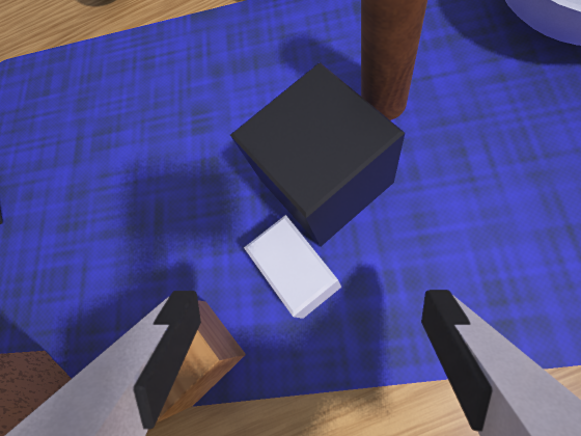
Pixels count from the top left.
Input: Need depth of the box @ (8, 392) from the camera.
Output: 135 millimetres
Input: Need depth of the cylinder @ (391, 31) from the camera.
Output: 121 millimetres
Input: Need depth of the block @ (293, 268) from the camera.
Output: 133 millimetres
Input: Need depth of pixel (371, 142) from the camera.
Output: 120 millimetres
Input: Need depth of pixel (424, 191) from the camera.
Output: 159 millimetres
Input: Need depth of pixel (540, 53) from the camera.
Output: 169 millimetres
